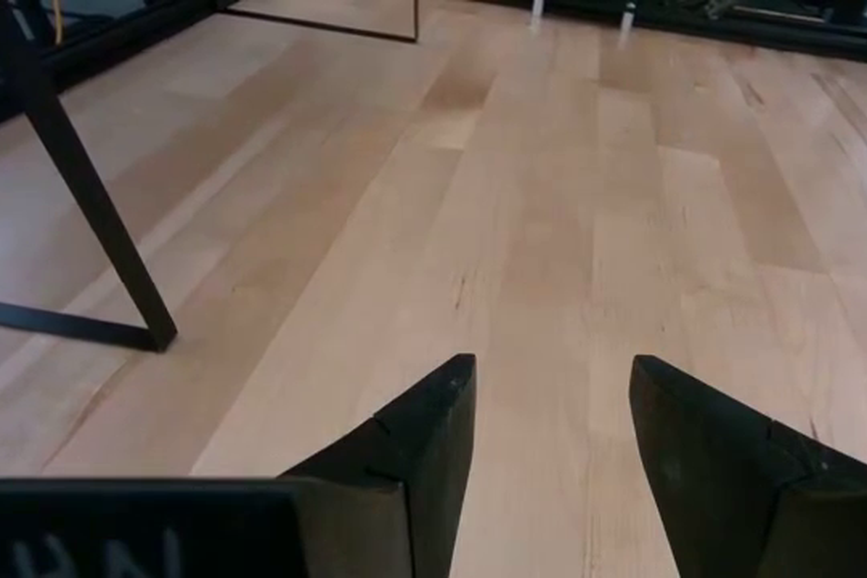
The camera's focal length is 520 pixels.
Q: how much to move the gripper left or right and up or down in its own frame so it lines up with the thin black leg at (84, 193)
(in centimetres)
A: left by 14.4, up by 3.0
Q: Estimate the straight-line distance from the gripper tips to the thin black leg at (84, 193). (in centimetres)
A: 16.2
